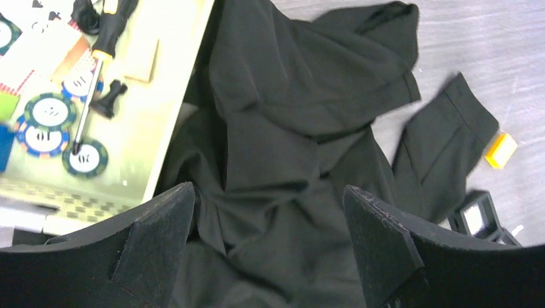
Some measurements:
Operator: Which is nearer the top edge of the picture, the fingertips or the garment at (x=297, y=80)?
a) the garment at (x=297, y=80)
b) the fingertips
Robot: a)
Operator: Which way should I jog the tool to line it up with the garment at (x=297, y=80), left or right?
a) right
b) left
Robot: a)
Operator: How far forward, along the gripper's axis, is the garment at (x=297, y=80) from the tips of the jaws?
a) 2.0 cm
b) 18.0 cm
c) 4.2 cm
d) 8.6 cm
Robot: b)
